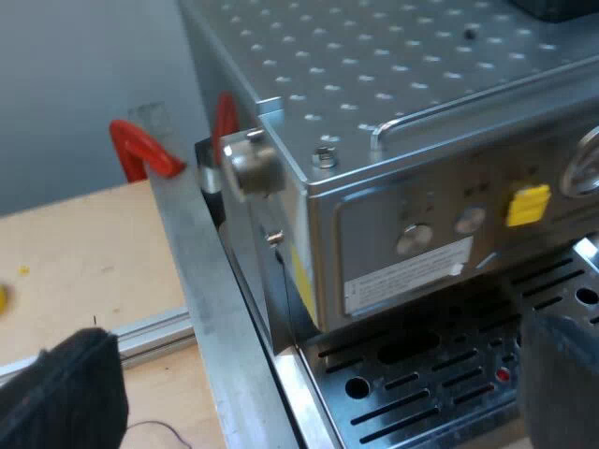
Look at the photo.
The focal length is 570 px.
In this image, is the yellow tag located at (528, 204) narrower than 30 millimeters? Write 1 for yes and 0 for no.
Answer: 1
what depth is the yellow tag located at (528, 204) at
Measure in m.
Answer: 0.267 meters
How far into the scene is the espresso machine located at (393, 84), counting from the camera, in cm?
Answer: 26.0 centimeters
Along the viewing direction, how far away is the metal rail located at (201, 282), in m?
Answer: 0.534 meters
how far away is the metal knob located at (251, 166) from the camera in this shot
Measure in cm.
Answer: 28.7 centimeters
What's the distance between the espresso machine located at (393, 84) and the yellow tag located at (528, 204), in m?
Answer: 0.084 meters
